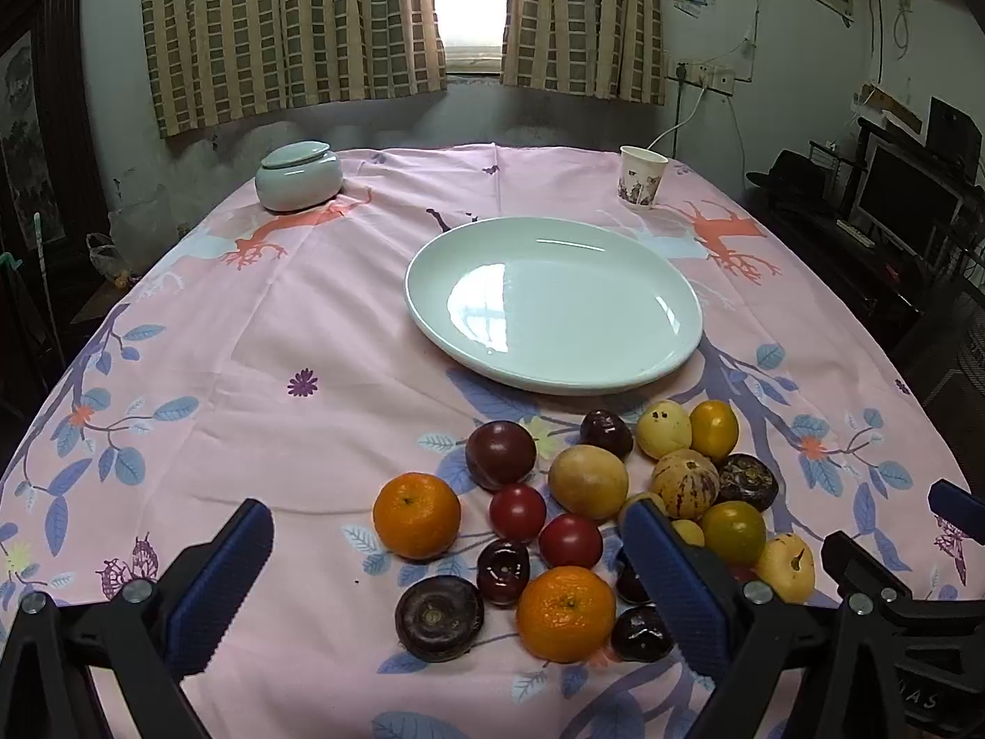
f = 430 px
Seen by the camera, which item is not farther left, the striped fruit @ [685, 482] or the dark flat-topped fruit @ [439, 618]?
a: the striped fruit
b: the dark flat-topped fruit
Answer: a
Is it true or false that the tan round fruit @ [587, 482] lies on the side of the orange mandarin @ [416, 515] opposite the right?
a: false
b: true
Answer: a
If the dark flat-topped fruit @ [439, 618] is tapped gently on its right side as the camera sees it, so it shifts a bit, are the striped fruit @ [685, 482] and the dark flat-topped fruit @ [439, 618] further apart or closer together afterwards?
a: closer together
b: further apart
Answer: b
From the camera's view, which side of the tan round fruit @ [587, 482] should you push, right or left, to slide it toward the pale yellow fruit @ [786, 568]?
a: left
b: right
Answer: a
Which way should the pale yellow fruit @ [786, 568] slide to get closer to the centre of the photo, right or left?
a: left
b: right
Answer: a
